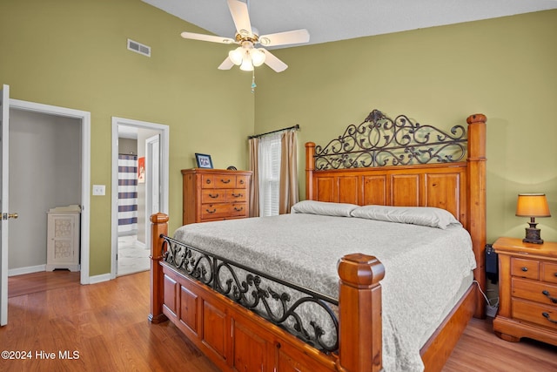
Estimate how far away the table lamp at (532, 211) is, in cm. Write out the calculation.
Edge pixels: (533, 193), (534, 243)
True size ≈ 39.7 cm
Apparent size = √((534 − 533)² + (243 − 193)²) = 50 px
Focal length ≈ 270 px
Distance from the camera = focal length × true size / apparent size = 270 × 39.7 / 50 = 214.4 cm
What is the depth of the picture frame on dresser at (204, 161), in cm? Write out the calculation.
Edge pixels: (195, 161), (212, 161)
True size ≈ 26.1 cm
Apparent size = 212 − 195 = 17 px
Distance from the camera = focal length × true size / apparent size = 270 × 26.1 / 17 = 414.5 cm
